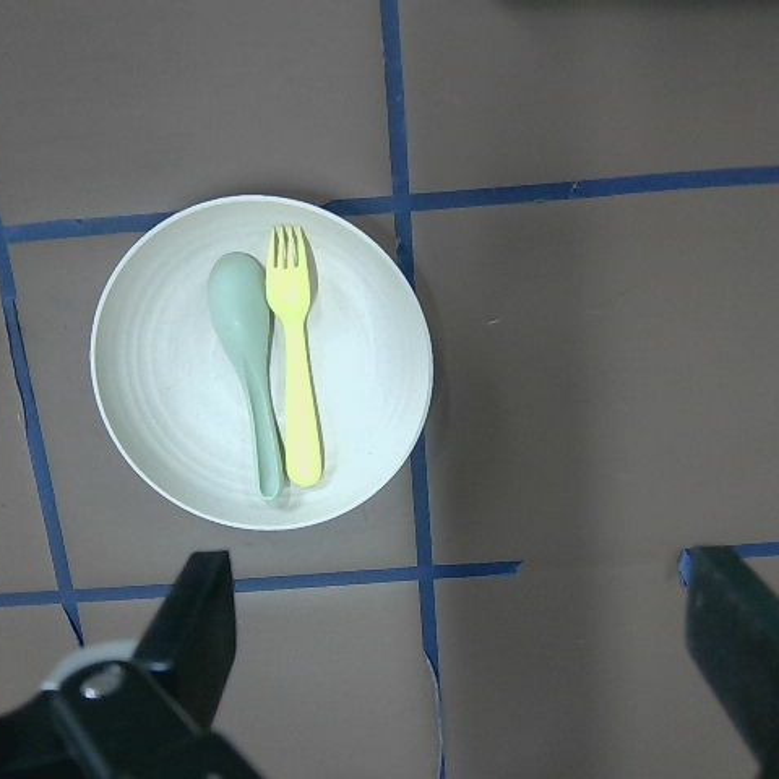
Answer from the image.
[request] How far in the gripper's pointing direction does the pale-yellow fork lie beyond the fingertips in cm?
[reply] About 29.6 cm.
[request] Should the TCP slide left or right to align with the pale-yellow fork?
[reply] Left.
